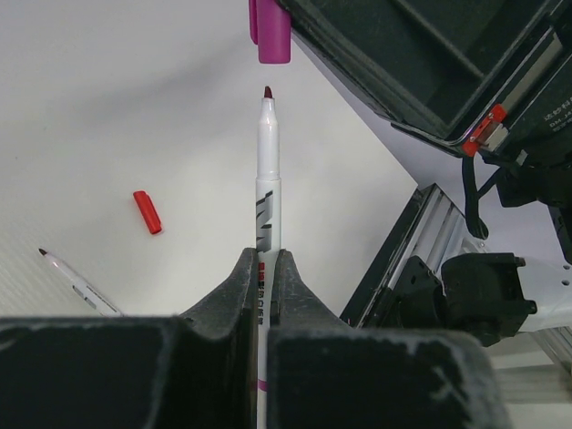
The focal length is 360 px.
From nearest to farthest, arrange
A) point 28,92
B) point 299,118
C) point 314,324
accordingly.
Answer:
point 314,324 → point 28,92 → point 299,118

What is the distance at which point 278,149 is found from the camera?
0.440ft

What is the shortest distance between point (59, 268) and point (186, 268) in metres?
0.101

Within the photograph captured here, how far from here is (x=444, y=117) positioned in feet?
0.425

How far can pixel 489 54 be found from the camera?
12.6cm

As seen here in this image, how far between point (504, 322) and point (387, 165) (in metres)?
0.327

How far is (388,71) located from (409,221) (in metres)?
0.471

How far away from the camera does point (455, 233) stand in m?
0.611

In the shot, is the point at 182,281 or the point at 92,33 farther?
the point at 92,33

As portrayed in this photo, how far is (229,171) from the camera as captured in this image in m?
0.408

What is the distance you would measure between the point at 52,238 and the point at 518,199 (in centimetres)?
34.0

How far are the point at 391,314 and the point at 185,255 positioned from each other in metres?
0.262

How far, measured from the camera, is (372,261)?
1.568 ft

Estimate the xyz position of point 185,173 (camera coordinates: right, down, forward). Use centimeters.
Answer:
(-10.6, -4.3, 37.5)

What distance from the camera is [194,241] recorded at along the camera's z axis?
0.348m

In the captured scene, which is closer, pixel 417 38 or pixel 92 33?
pixel 417 38

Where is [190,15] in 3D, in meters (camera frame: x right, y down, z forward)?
(-0.130, -0.271, 0.484)

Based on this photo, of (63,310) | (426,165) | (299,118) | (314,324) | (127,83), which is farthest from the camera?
(426,165)

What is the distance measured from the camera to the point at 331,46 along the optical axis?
0.390 feet

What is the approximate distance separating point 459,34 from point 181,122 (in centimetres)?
33.2

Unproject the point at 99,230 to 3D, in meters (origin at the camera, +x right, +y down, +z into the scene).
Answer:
(-0.160, 0.014, 0.304)

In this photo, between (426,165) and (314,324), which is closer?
(314,324)

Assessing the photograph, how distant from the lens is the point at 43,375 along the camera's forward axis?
0.102ft
